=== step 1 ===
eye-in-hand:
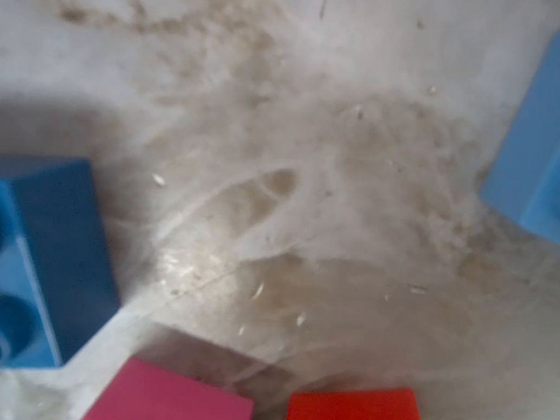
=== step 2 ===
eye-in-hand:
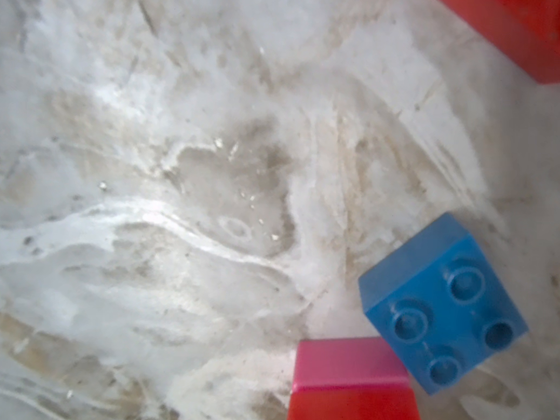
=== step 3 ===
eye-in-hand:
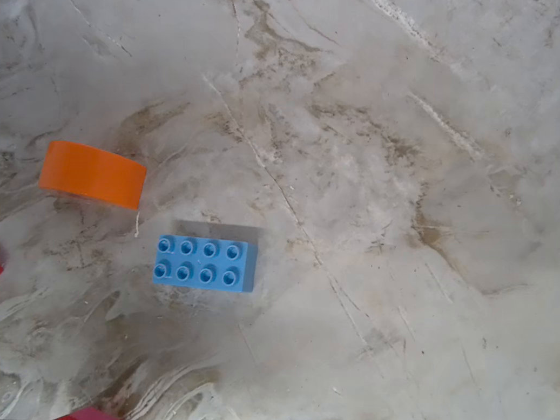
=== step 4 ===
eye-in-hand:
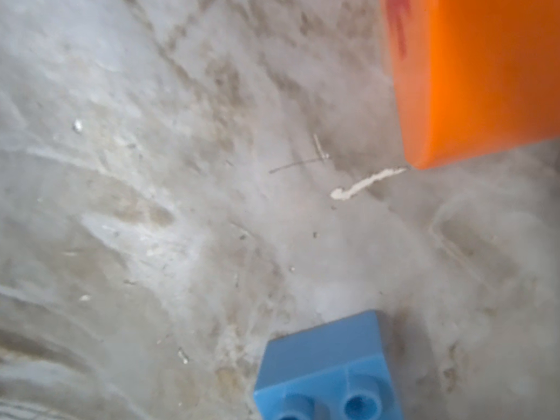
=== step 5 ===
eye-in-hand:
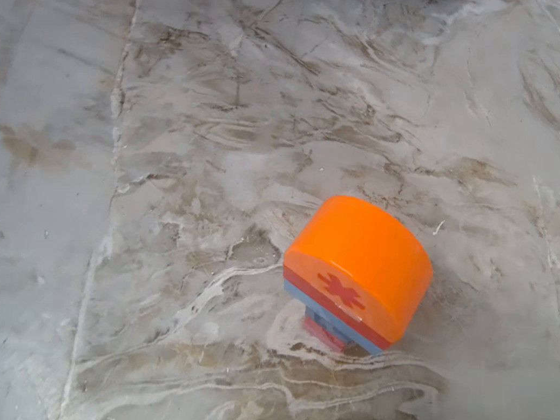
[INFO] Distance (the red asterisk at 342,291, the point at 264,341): 0.12 metres
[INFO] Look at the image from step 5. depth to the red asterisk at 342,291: 0.15 metres
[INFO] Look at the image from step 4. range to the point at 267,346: 0.10 metres
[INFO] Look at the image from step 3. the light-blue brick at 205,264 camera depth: 0.26 metres
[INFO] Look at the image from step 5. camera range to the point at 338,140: 0.33 metres
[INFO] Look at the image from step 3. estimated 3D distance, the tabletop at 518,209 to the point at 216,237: 0.22 metres
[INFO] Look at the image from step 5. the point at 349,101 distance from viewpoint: 0.35 metres
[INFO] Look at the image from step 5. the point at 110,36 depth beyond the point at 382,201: 0.07 metres
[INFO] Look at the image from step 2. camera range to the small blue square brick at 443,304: 0.08 metres
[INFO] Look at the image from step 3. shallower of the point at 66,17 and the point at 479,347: The point at 479,347
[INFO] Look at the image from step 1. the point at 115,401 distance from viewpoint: 0.08 metres
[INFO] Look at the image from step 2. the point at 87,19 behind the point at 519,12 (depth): 0.03 metres
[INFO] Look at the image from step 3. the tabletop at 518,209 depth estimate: 0.22 metres
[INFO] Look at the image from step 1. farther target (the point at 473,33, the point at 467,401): The point at 467,401
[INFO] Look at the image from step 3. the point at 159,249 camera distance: 0.27 metres
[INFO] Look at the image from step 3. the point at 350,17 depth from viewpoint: 0.29 metres
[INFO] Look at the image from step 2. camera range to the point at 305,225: 0.10 metres
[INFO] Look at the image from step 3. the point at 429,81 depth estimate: 0.26 metres
